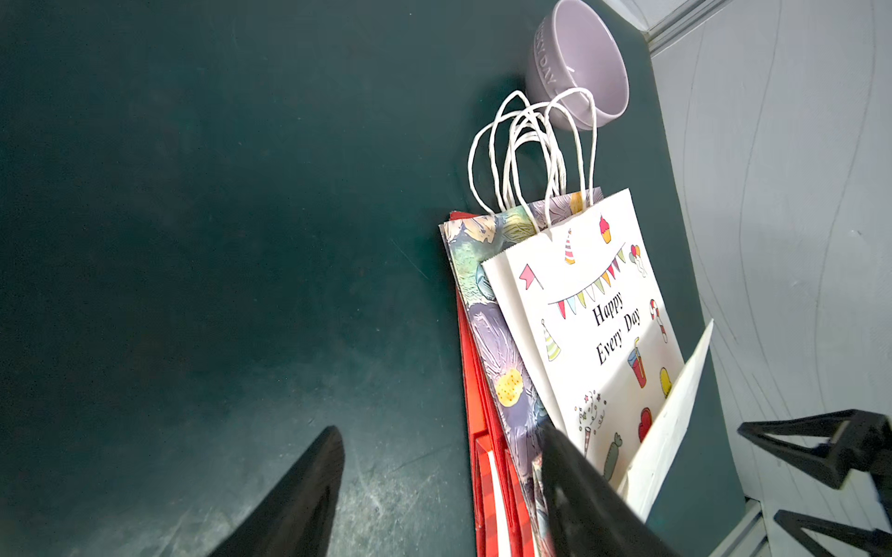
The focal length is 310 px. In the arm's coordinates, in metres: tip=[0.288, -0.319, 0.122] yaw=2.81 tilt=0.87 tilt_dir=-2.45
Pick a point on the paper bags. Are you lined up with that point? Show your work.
Paper bags: pixel (593, 313)
Spot straight below the gripper: (342, 399)
Gap right in the image ~ 0.197 m
Gap up in the image ~ 0.055 m
Image right, in the arm's axes = (cos(yaw), sin(yaw)) = (cos(2.81), sin(2.81)) = (-0.946, 0.326)
Image up, in the arm's axes = (-sin(yaw), cos(yaw)) = (-0.326, -0.946)
Move = gap right * image right + gap up * image up = 0.197 * (-0.946, 0.326) + 0.055 * (-0.326, -0.946) = (-0.204, 0.012) m
Goal = tip + move = (0.288, -0.319) + (-0.204, 0.012) = (0.084, -0.307) m
Length of the move = sqrt((-0.204)**2 + 0.012**2) = 0.204 m
Lined up (within 0.02 m)? 0.204 >= 0.02, so no
